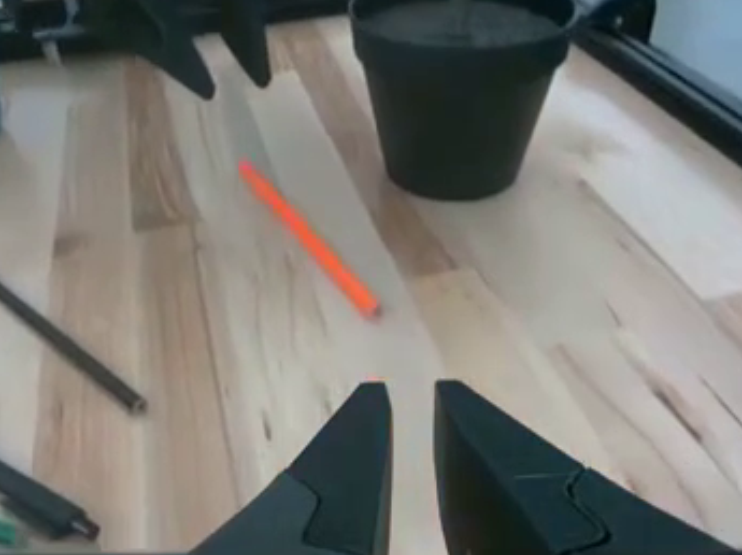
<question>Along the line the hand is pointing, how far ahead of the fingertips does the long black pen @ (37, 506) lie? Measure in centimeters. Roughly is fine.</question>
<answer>11</answer>
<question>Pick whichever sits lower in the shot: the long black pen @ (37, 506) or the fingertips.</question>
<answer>the long black pen @ (37, 506)</answer>
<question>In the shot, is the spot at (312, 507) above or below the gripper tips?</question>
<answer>below</answer>
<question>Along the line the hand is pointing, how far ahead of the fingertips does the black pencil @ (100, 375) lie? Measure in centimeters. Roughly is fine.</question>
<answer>18</answer>
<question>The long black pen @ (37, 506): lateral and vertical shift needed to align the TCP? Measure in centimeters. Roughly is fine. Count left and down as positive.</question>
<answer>[+12, +11]</answer>
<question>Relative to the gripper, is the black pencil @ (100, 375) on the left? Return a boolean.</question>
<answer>true</answer>
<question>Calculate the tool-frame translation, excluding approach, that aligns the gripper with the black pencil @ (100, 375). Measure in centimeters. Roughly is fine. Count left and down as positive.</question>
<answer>[+12, +9]</answer>
